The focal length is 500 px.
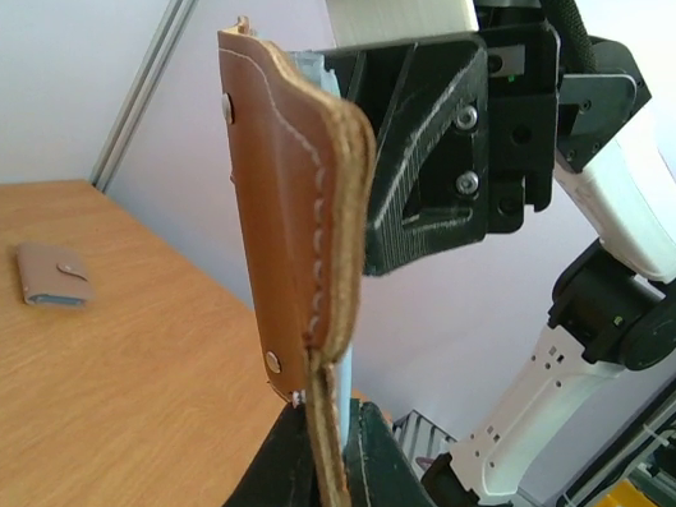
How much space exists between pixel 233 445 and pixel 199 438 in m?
0.042

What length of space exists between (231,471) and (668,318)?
0.454 meters

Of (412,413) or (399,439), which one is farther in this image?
(412,413)

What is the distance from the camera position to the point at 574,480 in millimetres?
834

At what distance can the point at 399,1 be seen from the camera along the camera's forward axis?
0.545 ft

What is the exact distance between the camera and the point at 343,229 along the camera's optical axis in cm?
6.6

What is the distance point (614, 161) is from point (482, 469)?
0.338 m

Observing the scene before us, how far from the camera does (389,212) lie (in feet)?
0.383

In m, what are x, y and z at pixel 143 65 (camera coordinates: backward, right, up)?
(-0.870, -0.343, 0.332)

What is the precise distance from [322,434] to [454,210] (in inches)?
4.29

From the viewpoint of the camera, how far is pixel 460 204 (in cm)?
16.3

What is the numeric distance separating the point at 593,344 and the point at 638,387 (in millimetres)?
446

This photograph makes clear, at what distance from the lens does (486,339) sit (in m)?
0.833

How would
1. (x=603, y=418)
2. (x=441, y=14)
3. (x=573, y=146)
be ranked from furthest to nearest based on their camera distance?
(x=603, y=418)
(x=573, y=146)
(x=441, y=14)

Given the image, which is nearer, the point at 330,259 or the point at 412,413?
the point at 330,259

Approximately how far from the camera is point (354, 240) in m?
0.068

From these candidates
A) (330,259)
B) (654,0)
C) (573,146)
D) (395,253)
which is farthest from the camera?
(654,0)

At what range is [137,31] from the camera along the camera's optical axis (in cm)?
81.1

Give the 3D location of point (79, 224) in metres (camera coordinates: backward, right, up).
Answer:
(-0.789, -0.414, 0.047)

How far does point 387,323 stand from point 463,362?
14.2 centimetres

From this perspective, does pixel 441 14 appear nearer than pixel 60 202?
Yes

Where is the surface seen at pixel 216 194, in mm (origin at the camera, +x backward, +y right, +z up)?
(-903, -220, 107)

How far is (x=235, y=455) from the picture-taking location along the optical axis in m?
0.577
